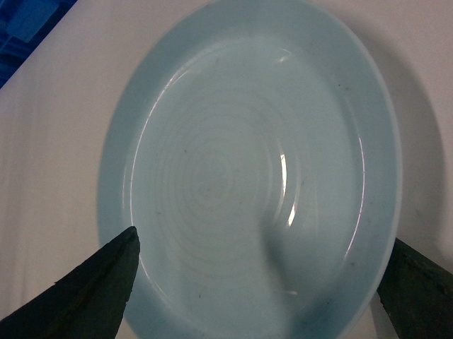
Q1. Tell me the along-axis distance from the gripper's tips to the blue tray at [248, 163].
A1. Still 4.1 cm.

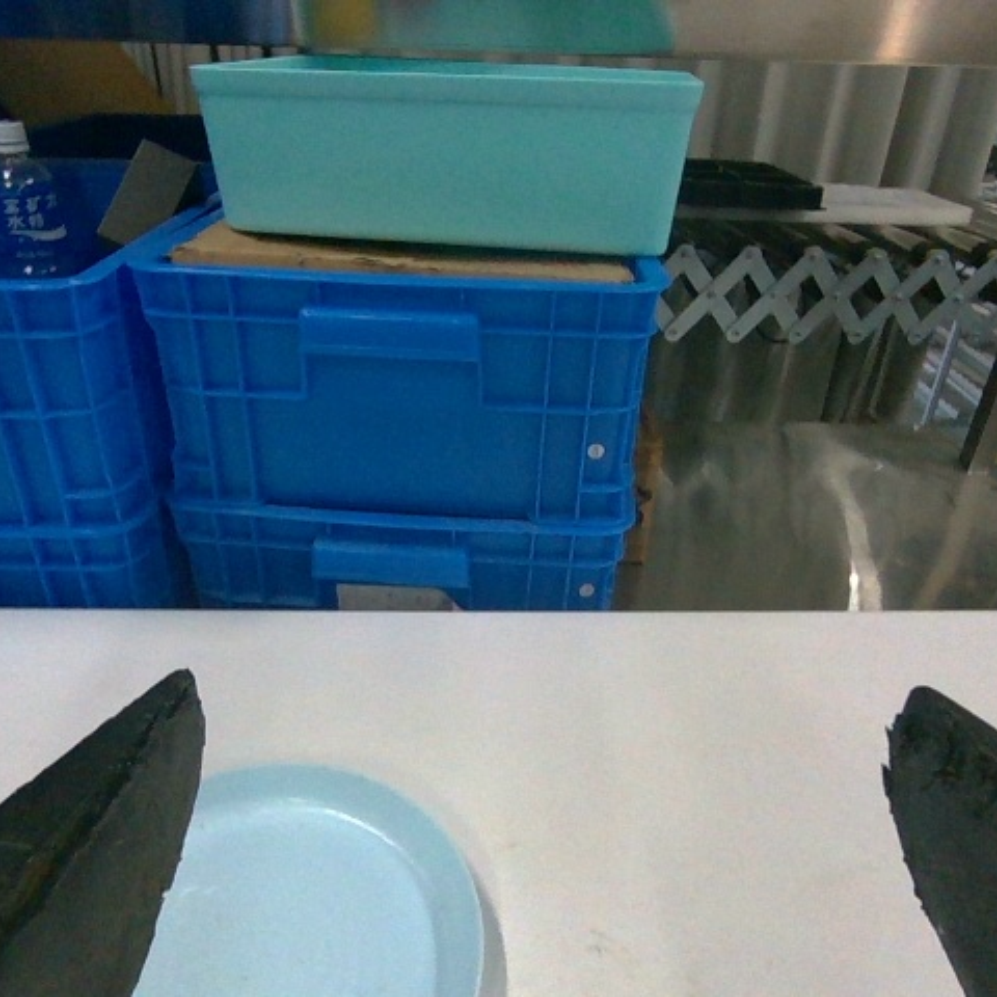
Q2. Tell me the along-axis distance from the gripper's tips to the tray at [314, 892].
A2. Still 14.9 cm.

